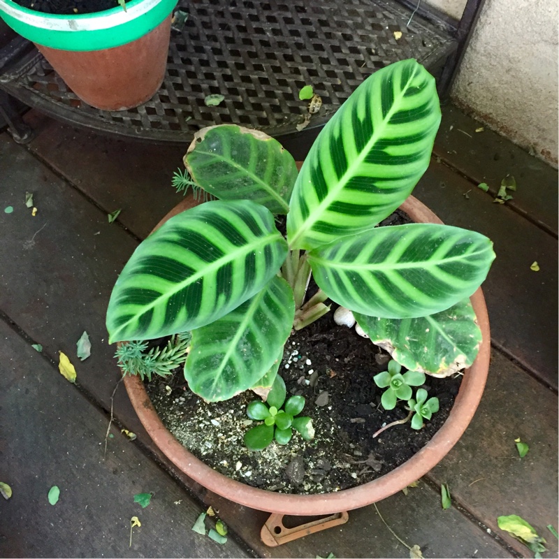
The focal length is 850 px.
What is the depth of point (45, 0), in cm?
91.8
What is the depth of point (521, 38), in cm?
103.9
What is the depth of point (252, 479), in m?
0.86
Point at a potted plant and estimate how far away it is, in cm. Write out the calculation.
Pixel: (327, 245)
Edge pixels: (152, 437), (439, 109)
Span in the image = √((439 - 152)² + (437 - 109)²) = 436 px
Physical span ≈ 35.3 cm
Distance from the camera = focal length · physical span / span in the image = 850 · 35.3 / 436 = 68.8 cm
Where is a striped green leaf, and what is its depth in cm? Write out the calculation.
Pixel: (365, 157)
Edge pixels: (300, 248), (427, 72)
Span in the image = √((427 - 300)² + (248 - 72)²) = 217 px
Physical span ≈ 17.3 cm
Distance from the camera = focal length · physical span / span in the image = 850 · 17.3 / 217 = 67.8 cm
